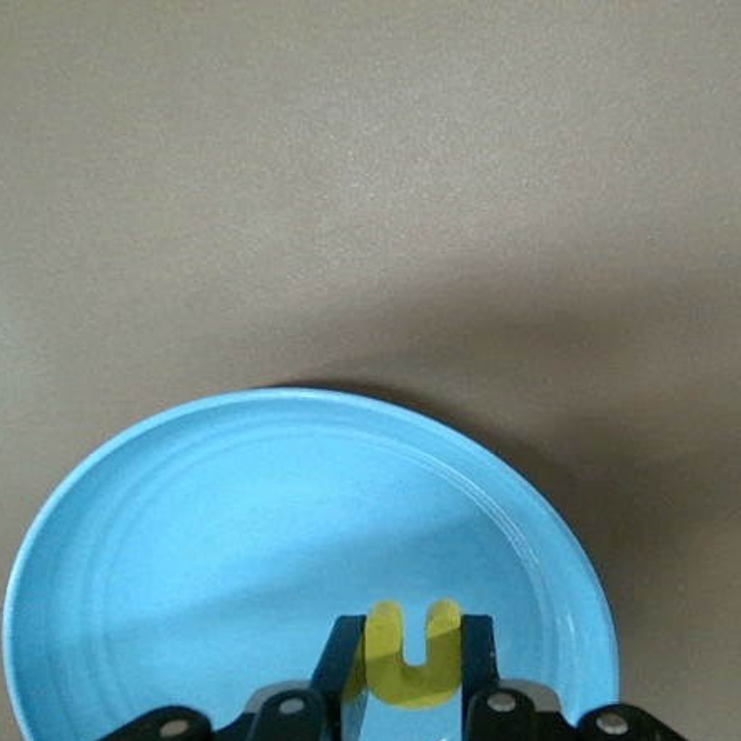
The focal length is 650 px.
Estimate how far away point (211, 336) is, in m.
0.205
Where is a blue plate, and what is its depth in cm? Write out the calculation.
Position in the image: (189, 568)
Edge pixels: (8, 590), (575, 540)
Apparent size = √((575 − 8)² + (590 − 540)²) = 569 px
True size ≈ 17.5 cm
Depth = focal length × true size ÷ apparent size = 650 × 17.5 ÷ 569 = 20.0 cm
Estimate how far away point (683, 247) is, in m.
0.194
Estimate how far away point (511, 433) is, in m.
0.210
